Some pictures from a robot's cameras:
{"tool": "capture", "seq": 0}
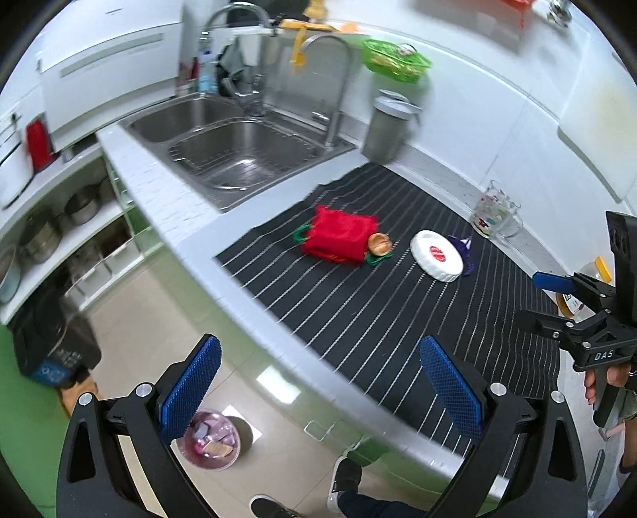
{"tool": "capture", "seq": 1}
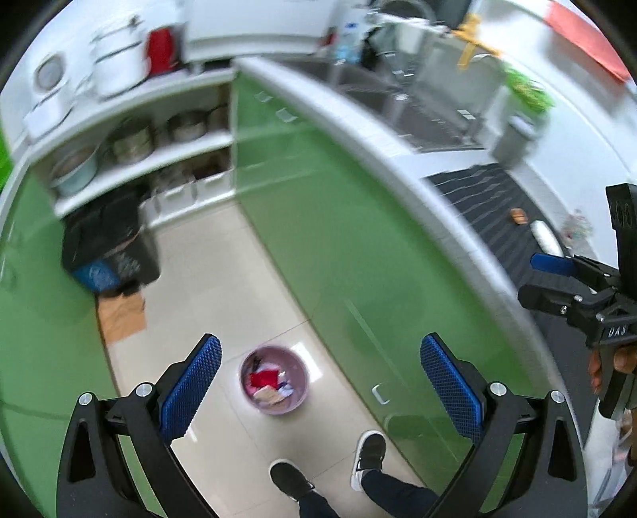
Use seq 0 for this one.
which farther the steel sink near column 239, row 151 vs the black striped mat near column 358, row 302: the steel sink
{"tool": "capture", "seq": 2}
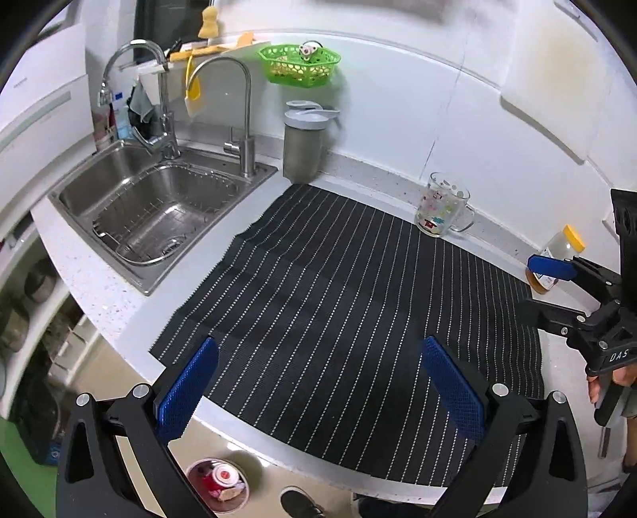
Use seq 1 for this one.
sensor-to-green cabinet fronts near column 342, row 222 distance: 52.3 centimetres
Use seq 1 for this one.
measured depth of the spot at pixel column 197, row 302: 97.9 centimetres
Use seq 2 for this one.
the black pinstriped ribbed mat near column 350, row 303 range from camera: 33.4 centimetres
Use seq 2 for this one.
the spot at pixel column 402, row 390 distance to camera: 26.5 centimetres
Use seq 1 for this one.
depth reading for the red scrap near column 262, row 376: 75.4 centimetres
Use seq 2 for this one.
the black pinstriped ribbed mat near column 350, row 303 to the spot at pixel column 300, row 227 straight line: 16.1 centimetres
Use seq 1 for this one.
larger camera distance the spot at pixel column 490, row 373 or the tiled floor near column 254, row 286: the tiled floor near column 254, row 286
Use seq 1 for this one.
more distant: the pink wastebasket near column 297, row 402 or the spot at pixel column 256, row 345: the spot at pixel column 256, row 345
